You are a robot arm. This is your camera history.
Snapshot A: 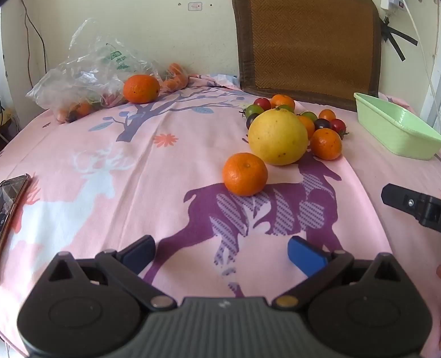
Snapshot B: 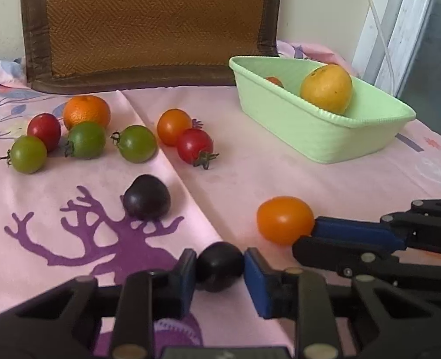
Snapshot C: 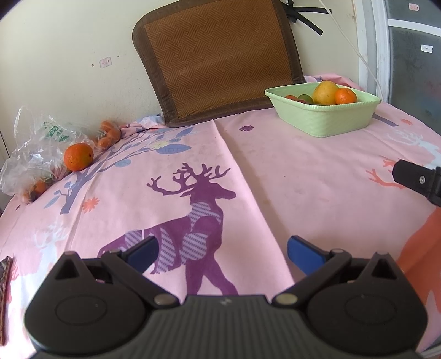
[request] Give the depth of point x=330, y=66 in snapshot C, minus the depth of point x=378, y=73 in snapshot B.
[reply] -11.9 cm
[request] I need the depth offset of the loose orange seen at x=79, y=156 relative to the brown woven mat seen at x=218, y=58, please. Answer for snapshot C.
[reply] Roughly -7.8 cm
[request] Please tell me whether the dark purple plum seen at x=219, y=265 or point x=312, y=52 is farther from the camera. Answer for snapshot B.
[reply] Point x=312, y=52
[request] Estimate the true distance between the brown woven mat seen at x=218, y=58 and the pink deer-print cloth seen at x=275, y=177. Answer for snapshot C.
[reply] Roughly 38.2 cm
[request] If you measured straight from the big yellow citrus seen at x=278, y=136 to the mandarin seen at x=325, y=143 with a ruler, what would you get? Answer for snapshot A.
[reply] Roughly 6.8 cm
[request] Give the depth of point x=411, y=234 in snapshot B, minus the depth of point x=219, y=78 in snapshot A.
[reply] -32.3 cm
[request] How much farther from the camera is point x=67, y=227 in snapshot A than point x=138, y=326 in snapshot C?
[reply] 11.5 cm
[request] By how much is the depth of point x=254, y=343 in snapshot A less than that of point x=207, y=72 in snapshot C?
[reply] 41.4 cm
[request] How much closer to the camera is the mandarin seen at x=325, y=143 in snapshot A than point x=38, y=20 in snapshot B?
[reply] 13.1 cm
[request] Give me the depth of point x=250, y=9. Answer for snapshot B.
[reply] Roughly 46.3 cm
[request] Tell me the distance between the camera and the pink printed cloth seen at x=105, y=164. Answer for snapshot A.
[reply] Roughly 22.5 cm
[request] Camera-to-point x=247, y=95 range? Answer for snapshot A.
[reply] Roughly 42.7 cm
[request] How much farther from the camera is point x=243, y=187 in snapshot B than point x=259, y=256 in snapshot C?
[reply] 8.4 cm
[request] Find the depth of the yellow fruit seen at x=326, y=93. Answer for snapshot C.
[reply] Roughly 31.0 cm
